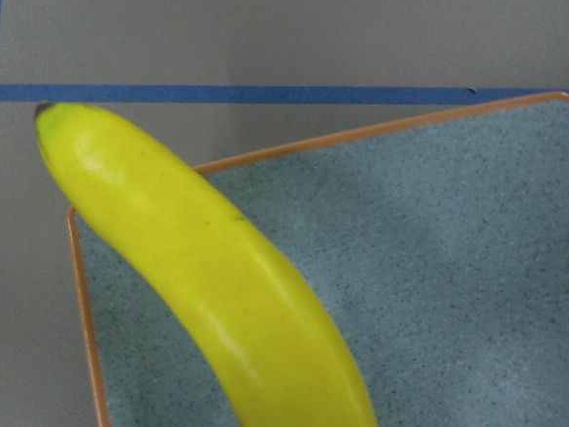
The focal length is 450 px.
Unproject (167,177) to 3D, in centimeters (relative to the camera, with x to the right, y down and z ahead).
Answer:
(-3.7, -1.2, 14.2)

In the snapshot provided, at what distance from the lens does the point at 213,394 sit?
0.180 meters

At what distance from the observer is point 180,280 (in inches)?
5.28

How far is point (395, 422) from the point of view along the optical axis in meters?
0.188

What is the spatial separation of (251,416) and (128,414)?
0.218 feet

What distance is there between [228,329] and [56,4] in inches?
9.02

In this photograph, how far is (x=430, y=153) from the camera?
0.187 meters

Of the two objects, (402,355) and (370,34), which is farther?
(370,34)

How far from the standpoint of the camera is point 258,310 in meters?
0.129

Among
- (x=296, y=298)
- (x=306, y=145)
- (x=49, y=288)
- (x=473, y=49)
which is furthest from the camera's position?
(x=473, y=49)

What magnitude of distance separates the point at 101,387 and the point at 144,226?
0.074 metres

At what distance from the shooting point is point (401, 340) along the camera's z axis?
190 millimetres

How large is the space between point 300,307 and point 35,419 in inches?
7.06

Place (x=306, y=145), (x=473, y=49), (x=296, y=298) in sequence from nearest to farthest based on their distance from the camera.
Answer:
(x=296, y=298) → (x=306, y=145) → (x=473, y=49)

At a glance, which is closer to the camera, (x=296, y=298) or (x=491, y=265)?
(x=296, y=298)

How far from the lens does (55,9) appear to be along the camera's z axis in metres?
0.256

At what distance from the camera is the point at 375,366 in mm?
189

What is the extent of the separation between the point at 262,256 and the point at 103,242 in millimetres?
76

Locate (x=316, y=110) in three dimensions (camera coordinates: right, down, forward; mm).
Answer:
(17, -57, 250)

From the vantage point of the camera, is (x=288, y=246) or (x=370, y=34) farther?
(x=370, y=34)

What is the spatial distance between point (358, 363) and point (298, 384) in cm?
7.1

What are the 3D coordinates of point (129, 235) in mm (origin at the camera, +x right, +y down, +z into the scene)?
(-48, 7, 139)

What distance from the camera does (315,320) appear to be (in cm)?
13.1
